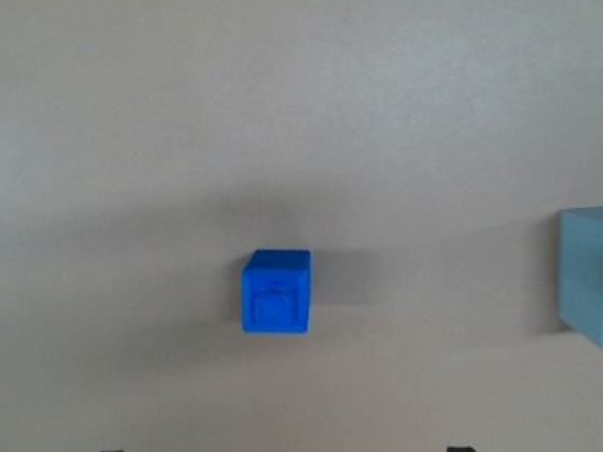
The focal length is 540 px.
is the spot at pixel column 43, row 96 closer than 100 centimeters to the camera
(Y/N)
Y
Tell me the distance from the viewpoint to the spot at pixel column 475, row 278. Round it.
Estimated at 43 centimeters.
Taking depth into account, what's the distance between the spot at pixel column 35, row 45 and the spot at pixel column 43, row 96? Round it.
Just about 4 centimeters.
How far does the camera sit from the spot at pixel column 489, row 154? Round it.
That's 41 centimeters.
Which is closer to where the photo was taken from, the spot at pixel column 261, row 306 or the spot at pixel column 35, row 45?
The spot at pixel column 261, row 306, it seems.
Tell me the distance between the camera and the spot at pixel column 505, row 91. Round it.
About 41 centimeters.
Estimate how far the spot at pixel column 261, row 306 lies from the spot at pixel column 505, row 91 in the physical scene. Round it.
I'd say 24 centimeters.
